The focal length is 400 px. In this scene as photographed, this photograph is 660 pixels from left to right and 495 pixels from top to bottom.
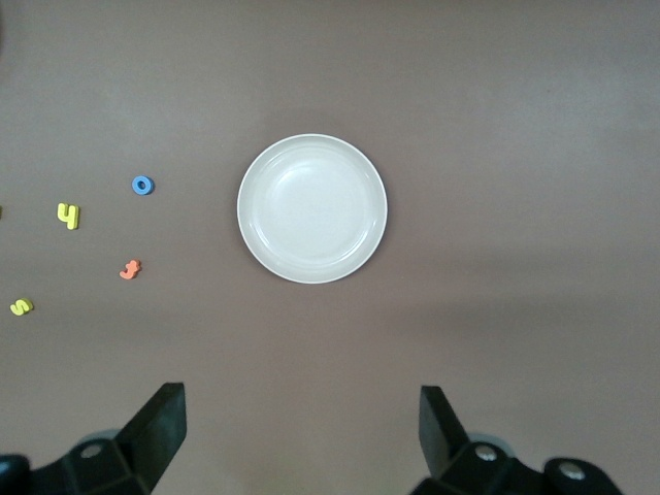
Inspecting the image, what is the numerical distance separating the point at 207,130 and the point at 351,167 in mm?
198

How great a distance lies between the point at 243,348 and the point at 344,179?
286 millimetres

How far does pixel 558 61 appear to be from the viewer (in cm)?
51.8

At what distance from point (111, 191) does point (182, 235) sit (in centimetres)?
11.2

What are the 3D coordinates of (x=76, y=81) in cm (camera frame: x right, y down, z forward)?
(-33.6, -22.0, 51.9)

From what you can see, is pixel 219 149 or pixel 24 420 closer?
pixel 219 149

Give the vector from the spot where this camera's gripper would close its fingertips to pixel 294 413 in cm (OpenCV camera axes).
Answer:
(-4.8, 19.1, 44.4)

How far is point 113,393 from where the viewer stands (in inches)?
23.68

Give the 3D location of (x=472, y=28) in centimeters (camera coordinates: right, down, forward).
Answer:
(18.1, -28.5, 51.0)

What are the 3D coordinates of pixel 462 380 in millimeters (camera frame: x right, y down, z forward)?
(195, 197, 597)

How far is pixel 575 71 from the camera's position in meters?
0.520

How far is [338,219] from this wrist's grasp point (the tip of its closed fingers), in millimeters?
400

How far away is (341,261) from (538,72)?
0.361m

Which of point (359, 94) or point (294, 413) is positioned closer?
point (359, 94)

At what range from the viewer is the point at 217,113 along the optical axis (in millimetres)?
527

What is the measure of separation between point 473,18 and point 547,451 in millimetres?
641

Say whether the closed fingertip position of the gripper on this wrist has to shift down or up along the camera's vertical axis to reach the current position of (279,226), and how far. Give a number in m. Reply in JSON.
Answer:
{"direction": "up", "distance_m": 0.091}

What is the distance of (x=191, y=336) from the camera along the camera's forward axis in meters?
0.586

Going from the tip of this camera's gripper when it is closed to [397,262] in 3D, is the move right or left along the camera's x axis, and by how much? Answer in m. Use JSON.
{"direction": "right", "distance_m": 0.103}

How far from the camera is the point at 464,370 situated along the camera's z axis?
594 millimetres

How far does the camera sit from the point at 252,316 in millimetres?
580

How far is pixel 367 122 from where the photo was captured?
0.531 m

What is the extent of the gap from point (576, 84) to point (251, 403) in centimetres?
64.3

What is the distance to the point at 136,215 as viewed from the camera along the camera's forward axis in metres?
0.551

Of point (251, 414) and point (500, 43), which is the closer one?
point (500, 43)
